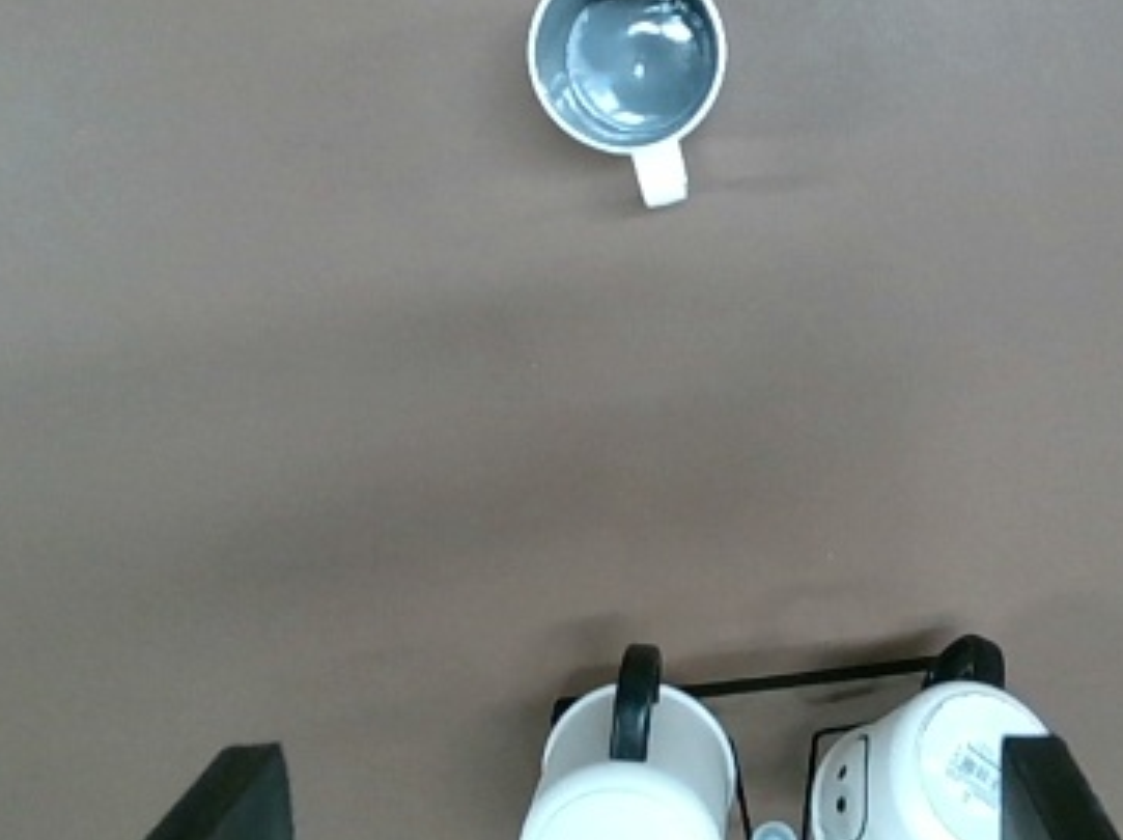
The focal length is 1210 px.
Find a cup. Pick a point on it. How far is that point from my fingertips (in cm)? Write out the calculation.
Where the fingertips would meet: pixel (647, 760), depth ≈ 16.4 cm
Cup: pixel (626, 829), depth ≈ 47.9 cm
Forward = object depth - fingertip depth = 47.9 - 16.4 = 31.5 cm
Right of the fingertips ≈ -2.9 cm
Down from the fingertips ≈ 14.3 cm
Total distance = √(forward² + right² + down²) = √(31.5² + (-2.9)² + 14.3²) = 34.7 cm
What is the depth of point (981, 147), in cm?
59.7
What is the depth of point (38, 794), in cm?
66.1
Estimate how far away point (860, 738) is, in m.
0.545
